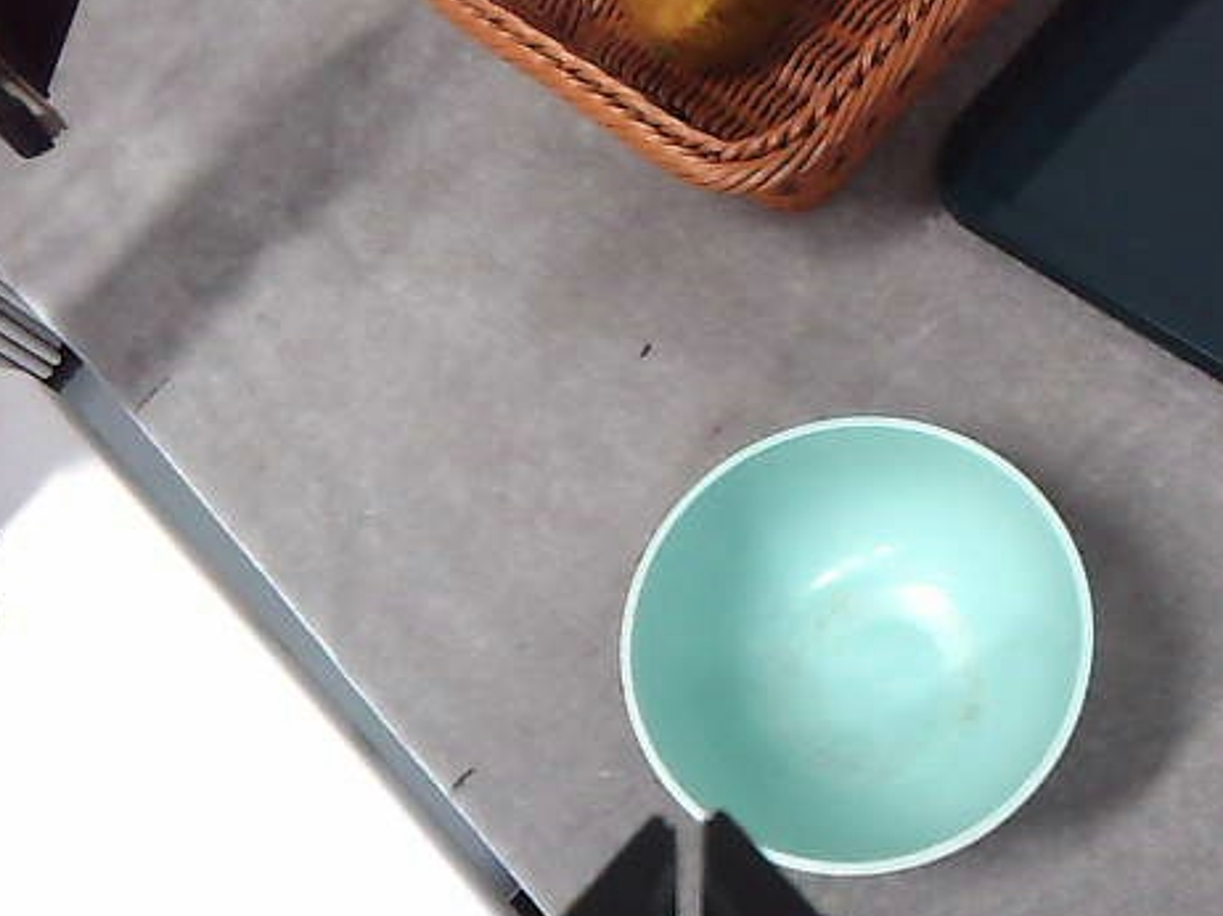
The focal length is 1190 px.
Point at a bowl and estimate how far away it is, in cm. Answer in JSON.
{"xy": [859, 618], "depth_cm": 35.3}
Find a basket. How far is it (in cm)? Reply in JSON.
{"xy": [776, 133], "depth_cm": 34.9}
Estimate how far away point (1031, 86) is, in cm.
39.8
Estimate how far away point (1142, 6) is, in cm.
39.5
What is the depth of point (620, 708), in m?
0.372
